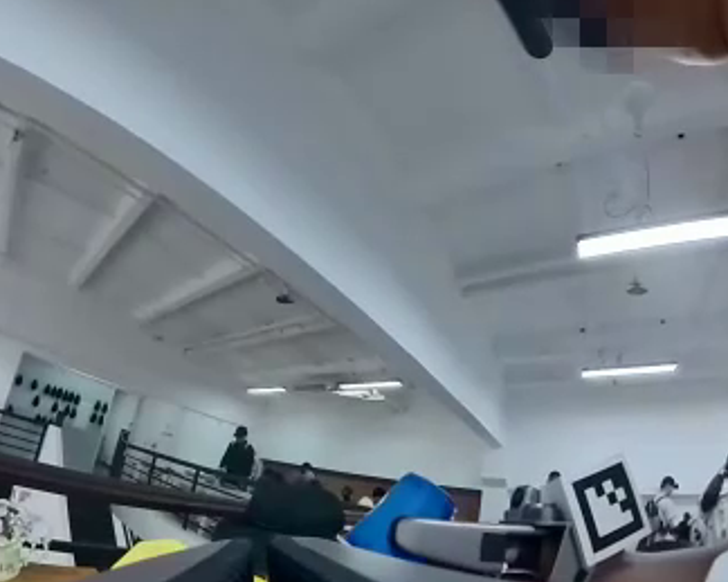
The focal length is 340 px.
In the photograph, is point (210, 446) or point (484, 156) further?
point (210, 446)

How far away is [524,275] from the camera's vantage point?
150.27 inches

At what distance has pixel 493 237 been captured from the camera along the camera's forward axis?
3.52 m

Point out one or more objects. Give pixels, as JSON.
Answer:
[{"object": "blue cup", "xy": [407, 511]}]

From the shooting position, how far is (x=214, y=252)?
162.85 inches

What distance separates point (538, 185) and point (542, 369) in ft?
11.24

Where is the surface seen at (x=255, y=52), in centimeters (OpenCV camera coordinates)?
(-54.2, -145.7, 184.3)

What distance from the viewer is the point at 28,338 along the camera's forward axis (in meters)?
3.93

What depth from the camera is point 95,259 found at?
4.06 metres

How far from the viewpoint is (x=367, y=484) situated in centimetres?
563.7

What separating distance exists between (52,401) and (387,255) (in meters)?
7.27

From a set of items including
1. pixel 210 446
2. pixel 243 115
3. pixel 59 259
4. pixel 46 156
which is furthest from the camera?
pixel 210 446

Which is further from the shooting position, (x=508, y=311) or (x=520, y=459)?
(x=520, y=459)

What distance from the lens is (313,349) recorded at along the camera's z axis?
5980 millimetres

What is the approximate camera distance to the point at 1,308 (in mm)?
3612

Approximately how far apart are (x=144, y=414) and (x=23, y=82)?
6921 mm

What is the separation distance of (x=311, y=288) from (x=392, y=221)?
114.4 centimetres

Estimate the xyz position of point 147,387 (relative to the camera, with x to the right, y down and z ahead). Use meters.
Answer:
(-4.285, 1.850, 5.637)
